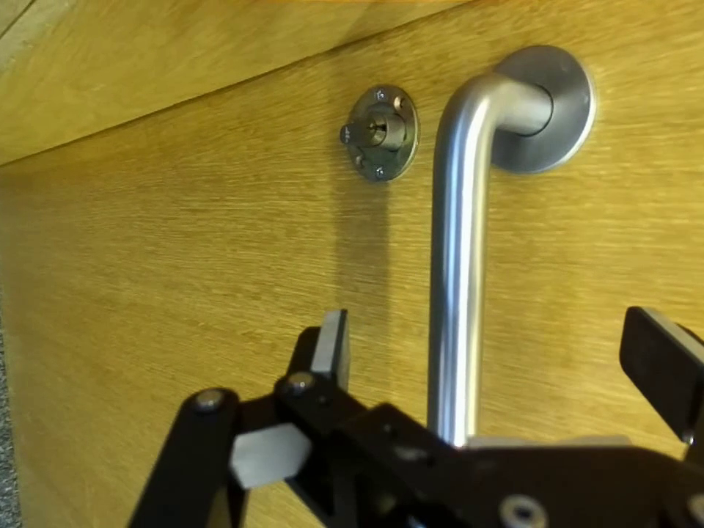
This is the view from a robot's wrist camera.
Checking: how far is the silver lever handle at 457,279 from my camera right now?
170 millimeters
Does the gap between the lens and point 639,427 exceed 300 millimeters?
No
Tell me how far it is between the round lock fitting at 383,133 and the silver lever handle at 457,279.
101 millimeters
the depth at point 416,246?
258 millimeters
